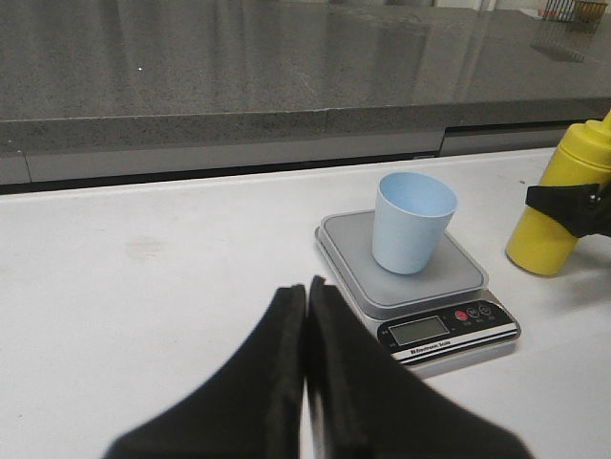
**From the image, estimate how long the cup located at x=404, y=229 really is.**
Best guess, 10.0 cm.

**What is the direct line distance between the cup located at x=404, y=229 and the scale located at x=435, y=317?**
About 9.4 cm apart.

**depth of the scale located at x=435, y=317**
About 44.8 cm.

